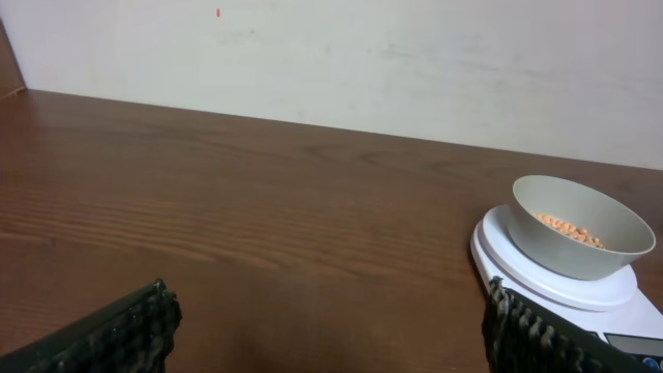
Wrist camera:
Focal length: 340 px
Measured from the fingertips, the scale at (x=604, y=305) is 30.8 cm away.
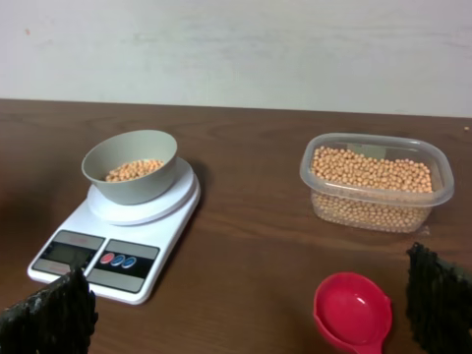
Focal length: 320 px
Measured from the fingertips, the bowl at (x=130, y=147) is 39.4 cm away.
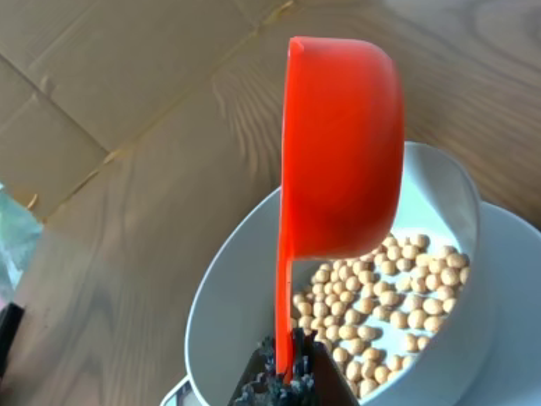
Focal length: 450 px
Measured from the fingertips, the bowl at (x=438, y=208) is 10.7 cm away.
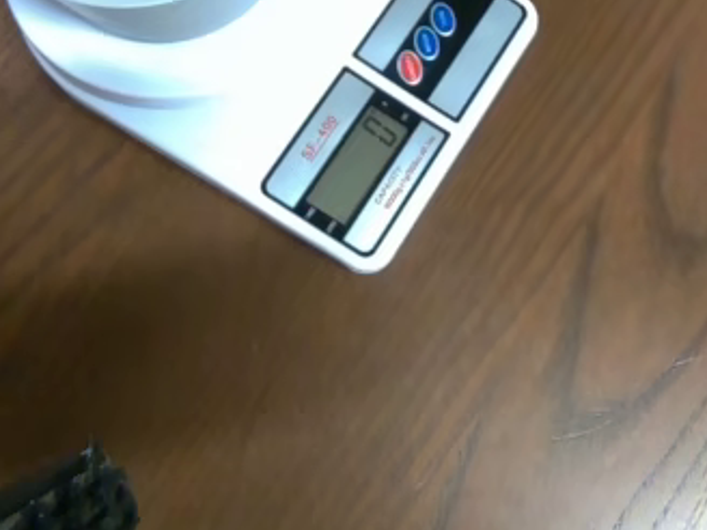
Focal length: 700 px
Measured from the fingertips, the display at (x=369, y=149) is 22.5 cm away.
